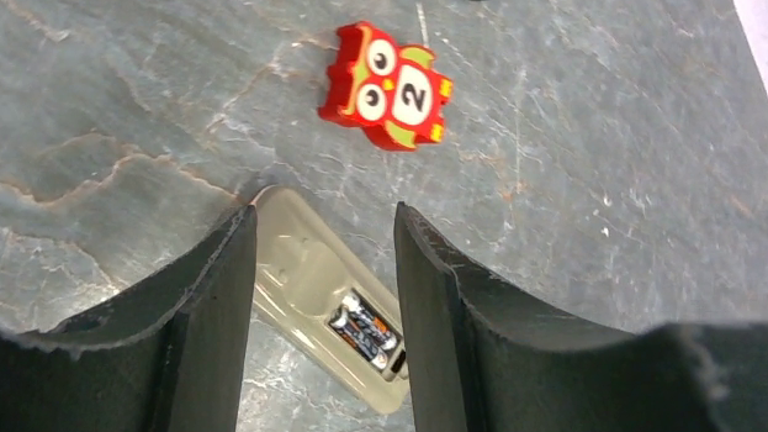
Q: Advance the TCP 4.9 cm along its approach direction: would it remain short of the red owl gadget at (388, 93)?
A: yes
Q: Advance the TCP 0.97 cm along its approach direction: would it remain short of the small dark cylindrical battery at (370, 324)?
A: yes
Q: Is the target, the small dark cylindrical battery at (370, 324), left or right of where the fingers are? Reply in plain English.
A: From the hand's current position, the small dark cylindrical battery at (370, 324) is to the right.
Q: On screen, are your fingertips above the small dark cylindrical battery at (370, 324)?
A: Yes.
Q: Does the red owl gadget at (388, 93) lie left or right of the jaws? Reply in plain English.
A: Horizontally, the red owl gadget at (388, 93) is offset from the gripper to the right.
